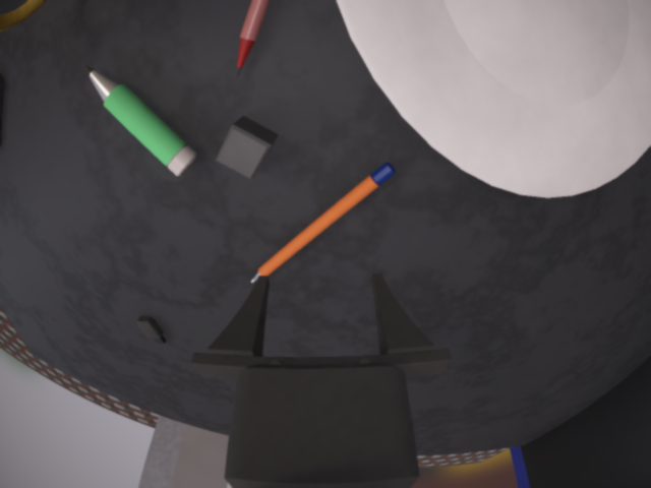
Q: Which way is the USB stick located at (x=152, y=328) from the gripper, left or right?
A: Left.
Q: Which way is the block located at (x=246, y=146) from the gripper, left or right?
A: Left.
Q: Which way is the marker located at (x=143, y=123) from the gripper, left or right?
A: Left.
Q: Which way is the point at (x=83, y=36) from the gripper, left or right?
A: Left.
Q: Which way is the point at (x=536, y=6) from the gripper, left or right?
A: Right.
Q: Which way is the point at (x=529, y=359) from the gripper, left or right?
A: Right.
